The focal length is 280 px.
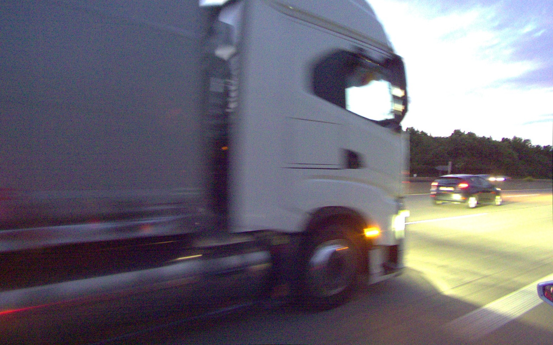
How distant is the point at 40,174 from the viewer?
174 centimetres

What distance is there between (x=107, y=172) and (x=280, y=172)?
1383 mm

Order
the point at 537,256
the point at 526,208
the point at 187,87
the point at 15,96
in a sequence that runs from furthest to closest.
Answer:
1. the point at 526,208
2. the point at 537,256
3. the point at 187,87
4. the point at 15,96

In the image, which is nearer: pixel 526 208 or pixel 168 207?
pixel 168 207

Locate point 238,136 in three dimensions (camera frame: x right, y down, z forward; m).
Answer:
(-0.34, -0.31, 2.40)

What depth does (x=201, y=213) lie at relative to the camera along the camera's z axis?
225 centimetres

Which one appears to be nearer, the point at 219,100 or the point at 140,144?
the point at 140,144

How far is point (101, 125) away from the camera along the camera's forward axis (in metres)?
1.89

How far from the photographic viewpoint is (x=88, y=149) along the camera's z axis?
1.88m

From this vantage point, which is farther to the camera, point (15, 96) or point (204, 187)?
point (204, 187)

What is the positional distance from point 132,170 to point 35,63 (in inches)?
31.9

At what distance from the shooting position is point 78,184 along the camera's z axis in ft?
6.02

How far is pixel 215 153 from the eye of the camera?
2248 millimetres

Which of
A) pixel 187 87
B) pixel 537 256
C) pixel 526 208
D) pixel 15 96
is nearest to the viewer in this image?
pixel 15 96

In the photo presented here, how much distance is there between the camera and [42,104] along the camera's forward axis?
1.74m

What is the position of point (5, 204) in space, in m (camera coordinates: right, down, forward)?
(-1.58, 0.17, 1.64)

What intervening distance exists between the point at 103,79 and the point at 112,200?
79cm

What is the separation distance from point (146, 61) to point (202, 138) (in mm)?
639

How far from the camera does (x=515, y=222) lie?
889 cm

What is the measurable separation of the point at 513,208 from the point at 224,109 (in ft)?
49.2

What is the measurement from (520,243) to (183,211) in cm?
733

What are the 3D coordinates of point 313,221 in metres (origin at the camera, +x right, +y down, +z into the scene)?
(0.36, 0.47, 2.92)

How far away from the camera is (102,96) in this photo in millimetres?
1898
